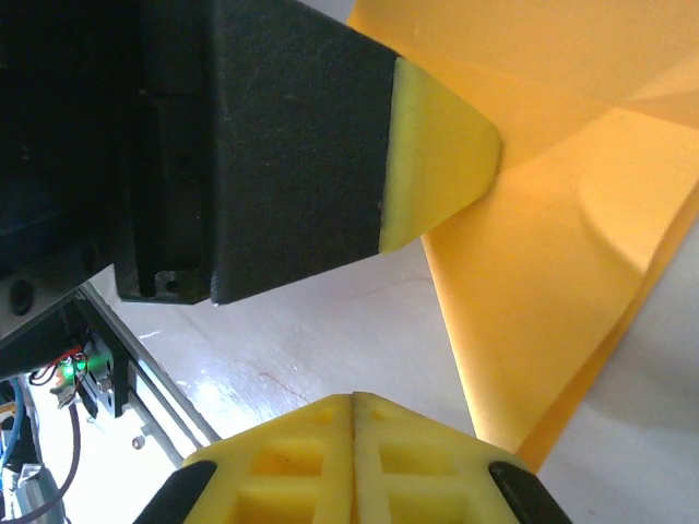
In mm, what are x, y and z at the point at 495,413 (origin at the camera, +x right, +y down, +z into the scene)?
(41, 42, 118)

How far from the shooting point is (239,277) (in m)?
0.083

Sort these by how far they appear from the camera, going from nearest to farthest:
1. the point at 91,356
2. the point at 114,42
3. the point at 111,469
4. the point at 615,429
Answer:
the point at 114,42 → the point at 615,429 → the point at 91,356 → the point at 111,469

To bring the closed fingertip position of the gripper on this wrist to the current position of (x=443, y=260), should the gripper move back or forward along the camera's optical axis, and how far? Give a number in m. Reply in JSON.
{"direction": "forward", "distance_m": 0.026}

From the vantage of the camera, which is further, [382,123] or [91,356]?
[91,356]

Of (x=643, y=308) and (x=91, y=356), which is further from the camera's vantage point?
(x=91, y=356)

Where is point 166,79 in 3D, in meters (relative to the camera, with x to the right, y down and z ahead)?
(-0.032, -0.033, 0.076)

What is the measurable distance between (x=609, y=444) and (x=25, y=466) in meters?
0.796

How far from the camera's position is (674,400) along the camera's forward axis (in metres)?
0.089

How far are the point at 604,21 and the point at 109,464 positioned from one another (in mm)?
478

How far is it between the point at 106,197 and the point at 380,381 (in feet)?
0.332

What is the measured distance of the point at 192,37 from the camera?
0.074 metres

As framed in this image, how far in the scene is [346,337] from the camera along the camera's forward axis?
0.502 feet

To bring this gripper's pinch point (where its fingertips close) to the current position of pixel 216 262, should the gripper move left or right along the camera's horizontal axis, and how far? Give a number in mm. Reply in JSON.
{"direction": "left", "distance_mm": 26}

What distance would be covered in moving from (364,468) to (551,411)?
0.222 feet

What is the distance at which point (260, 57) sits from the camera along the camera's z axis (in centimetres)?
7.0

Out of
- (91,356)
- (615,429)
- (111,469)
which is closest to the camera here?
(615,429)

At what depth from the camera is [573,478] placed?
10.7cm

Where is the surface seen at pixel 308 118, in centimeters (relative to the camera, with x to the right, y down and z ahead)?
(-0.7, -2.5, 7.5)

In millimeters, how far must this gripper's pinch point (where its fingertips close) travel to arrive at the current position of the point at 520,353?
47

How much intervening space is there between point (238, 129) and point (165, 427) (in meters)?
0.279

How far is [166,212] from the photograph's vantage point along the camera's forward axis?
8.6 cm

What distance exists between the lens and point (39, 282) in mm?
72

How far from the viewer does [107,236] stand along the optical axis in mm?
86

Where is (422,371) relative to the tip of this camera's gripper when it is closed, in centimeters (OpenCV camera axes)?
(2.2, 0.0, 3.9)

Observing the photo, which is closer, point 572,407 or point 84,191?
point 84,191

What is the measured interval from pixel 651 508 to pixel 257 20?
12.9 cm
